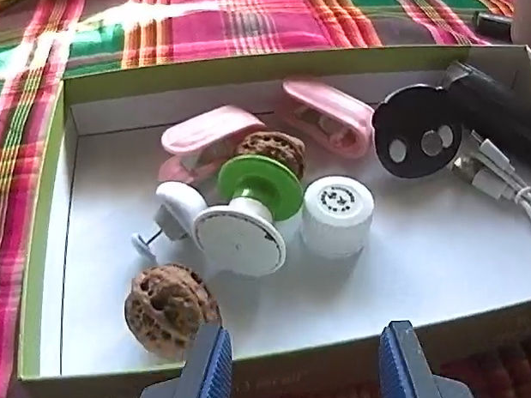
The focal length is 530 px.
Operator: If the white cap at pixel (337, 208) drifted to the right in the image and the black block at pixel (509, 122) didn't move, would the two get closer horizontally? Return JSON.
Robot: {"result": "yes"}
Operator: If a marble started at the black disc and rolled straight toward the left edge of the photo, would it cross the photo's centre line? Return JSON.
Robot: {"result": "yes"}
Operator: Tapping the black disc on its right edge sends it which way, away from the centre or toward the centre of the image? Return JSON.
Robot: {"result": "toward the centre"}
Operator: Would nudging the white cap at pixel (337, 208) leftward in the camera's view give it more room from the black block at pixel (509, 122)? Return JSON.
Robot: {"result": "yes"}
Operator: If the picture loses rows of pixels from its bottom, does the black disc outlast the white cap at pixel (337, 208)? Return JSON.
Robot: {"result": "yes"}
